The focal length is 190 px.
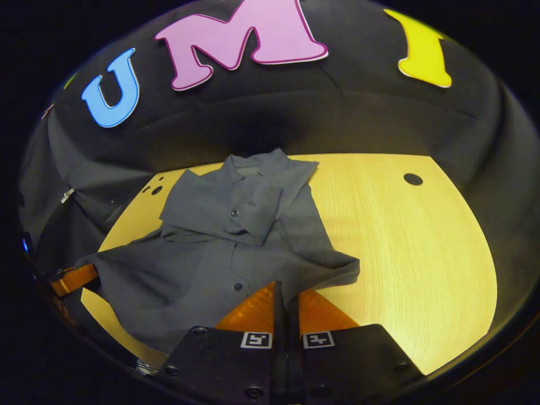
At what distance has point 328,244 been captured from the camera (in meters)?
0.288

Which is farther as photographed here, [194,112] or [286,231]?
[194,112]

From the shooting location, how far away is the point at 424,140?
1.172ft

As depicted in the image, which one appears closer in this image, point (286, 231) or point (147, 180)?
point (286, 231)

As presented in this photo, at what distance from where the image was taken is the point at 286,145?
514mm

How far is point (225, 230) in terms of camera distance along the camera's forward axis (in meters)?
0.322

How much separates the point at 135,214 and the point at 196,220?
384 mm

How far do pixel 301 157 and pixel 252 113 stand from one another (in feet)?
0.715

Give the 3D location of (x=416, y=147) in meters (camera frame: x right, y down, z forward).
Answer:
(0.448, -0.199, 0.396)

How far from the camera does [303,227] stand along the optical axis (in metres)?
0.322

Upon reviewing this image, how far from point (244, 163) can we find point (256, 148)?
0.222 ft

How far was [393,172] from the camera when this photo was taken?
15.90 inches

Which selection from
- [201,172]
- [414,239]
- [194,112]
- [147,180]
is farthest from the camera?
[147,180]

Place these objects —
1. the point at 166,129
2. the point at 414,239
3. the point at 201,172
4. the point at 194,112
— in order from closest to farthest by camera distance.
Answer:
the point at 414,239 < the point at 194,112 < the point at 166,129 < the point at 201,172

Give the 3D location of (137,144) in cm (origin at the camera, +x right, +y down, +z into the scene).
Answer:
(-51.8, -25.8, 52.4)

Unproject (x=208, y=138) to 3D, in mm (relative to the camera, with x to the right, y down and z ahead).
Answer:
(-193, -226, 504)

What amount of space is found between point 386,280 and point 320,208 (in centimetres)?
21.4

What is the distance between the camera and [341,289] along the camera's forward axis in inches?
8.98

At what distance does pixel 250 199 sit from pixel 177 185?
0.222m

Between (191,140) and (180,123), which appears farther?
(191,140)

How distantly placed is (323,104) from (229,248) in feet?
1.361

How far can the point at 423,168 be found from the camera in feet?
1.274

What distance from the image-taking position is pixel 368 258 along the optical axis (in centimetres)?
25.4
